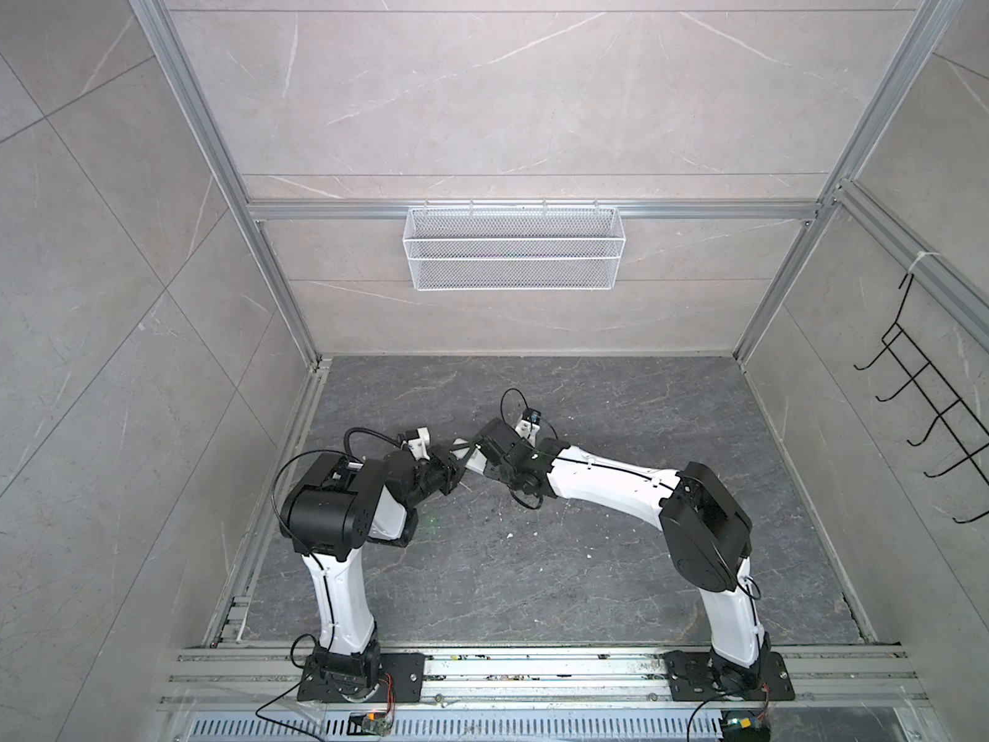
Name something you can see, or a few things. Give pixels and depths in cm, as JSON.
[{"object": "white wire mesh basket", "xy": [569, 252], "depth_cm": 90.2}, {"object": "aluminium mounting rail", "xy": [200, 678], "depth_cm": 76.1}]
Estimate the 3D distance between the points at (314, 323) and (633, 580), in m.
0.983
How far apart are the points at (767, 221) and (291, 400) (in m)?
1.216
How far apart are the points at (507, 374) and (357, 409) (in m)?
0.391
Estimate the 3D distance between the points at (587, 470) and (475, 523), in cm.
39.6
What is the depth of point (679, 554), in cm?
52.6
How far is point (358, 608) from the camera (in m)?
0.628
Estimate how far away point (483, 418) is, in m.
1.096
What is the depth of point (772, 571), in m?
0.865
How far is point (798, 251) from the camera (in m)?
1.002
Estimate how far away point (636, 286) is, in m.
1.104
